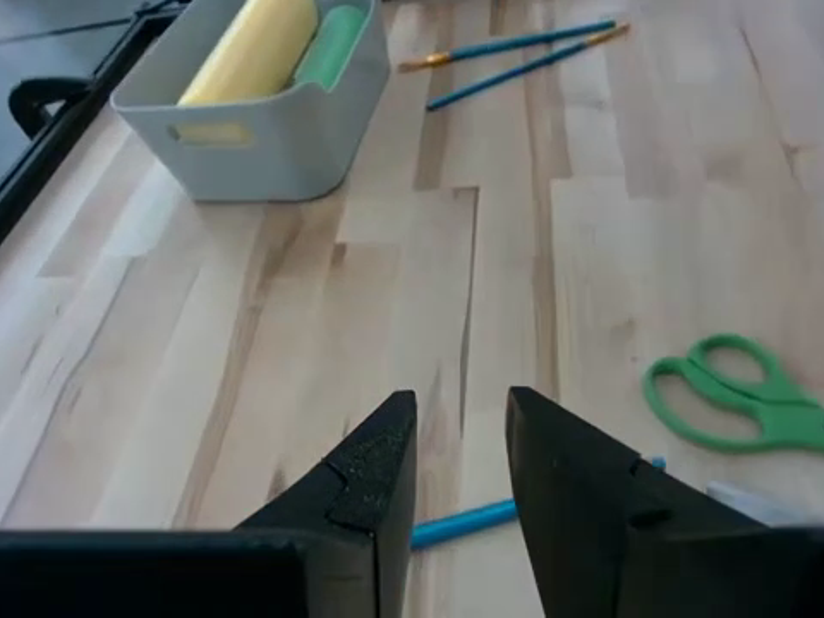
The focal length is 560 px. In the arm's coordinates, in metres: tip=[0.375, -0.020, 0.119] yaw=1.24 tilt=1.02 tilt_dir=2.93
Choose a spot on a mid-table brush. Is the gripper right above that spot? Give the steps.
Mid-table brush: pixel (457, 519)
Where the gripper would land: (504, 575)
Error right in the image ≈ -0.017 m
Error up in the image ≈ 0.022 m
Image right, in the arm's axes = (cos(yaw), sin(yaw)) = (cos(1.24), sin(1.24)) = (0.325, 0.946)
Image up, in the arm's axes = (-sin(yaw), cos(yaw)) = (-0.946, 0.325)
Move = error right × image right + error up × image up = -0.017 × (0.325, 0.946) + 0.022 × (-0.946, 0.325) = (-0.026, -0.009) m
Goal = tip + move = (0.375, -0.020) + (-0.026, -0.009) = (0.349, -0.029) m
Length of the move = √((-0.026)² + (-0.009)²) = 0.028 m
Lined up (within 0.02 m)? 0.028 ≥ 0.02, so no
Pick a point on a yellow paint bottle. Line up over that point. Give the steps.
Yellow paint bottle: pixel (254, 43)
Where the gripper would land: (504, 575)
Error right in the image ≈ -0.126 m
Error up in the image ≈ 0.308 m
Image right, in the arm's axes = (cos(yaw), sin(yaw)) = (cos(1.24), sin(1.24)) = (0.325, 0.946)
Image up, in the arm's axes = (-sin(yaw), cos(yaw)) = (-0.946, 0.325)
Move = error right × image right + error up × image up = -0.126 × (0.325, 0.946) + 0.308 × (-0.946, 0.325) = (-0.332, -0.019) m
Goal = tip + move = (0.375, -0.020) + (-0.332, -0.019) = (0.043, -0.039) m
Length of the move = √((-0.332)² + (-0.019)²) = 0.333 m
Lined up before moving (within 0.02 m)? 0.333 ≥ 0.02, so no
